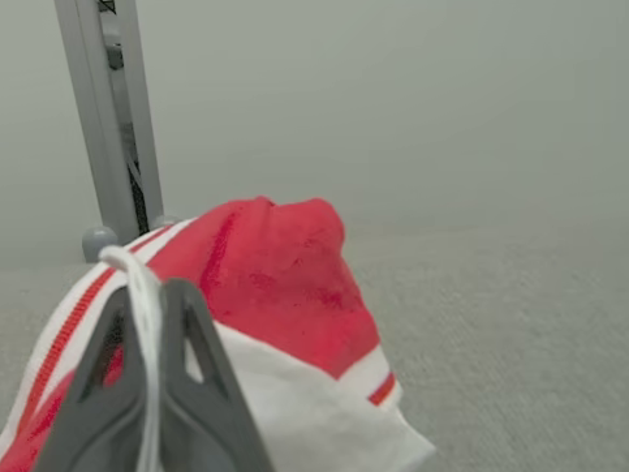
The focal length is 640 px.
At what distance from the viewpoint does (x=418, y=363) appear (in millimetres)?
288

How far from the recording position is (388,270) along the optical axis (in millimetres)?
356

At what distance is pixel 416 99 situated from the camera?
586 mm

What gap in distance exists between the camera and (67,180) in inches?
22.22

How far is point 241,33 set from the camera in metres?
0.529

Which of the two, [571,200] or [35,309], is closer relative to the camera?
[35,309]

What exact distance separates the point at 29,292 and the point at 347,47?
0.341 metres

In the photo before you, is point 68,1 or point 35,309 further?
point 68,1

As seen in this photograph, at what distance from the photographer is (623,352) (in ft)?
0.995

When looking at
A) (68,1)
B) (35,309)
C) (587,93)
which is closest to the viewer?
(35,309)

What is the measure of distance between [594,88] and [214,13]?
1.062 ft

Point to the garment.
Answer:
(275, 260)

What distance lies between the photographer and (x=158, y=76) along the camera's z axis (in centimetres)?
53.6

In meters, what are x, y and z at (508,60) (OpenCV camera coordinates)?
(0.155, -0.145, 0.580)

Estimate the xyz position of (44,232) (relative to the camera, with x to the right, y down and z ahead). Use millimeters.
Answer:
(-256, -1, 588)

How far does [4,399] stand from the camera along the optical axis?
0.824 ft

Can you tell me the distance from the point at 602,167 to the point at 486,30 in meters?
0.176

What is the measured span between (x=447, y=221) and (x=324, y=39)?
218 mm
